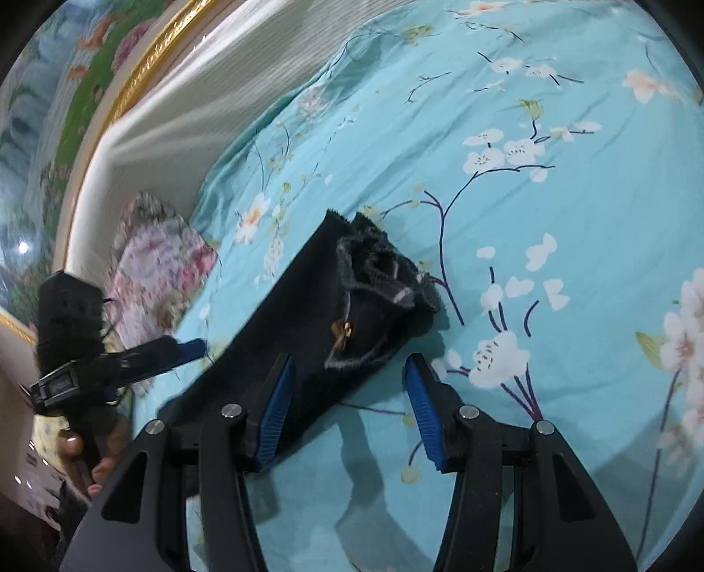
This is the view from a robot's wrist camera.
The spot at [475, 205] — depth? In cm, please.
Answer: It's about 12.8 centimeters away.
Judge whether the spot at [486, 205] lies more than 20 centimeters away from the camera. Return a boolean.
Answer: false
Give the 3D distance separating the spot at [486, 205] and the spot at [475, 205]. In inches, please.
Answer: I'd say 0.3 inches.
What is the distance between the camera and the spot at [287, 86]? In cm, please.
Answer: Depth: 40.0 centimeters.
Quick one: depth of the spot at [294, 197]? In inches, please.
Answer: The camera is 12.4 inches from the spot at [294, 197].
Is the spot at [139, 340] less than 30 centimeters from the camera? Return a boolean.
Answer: false
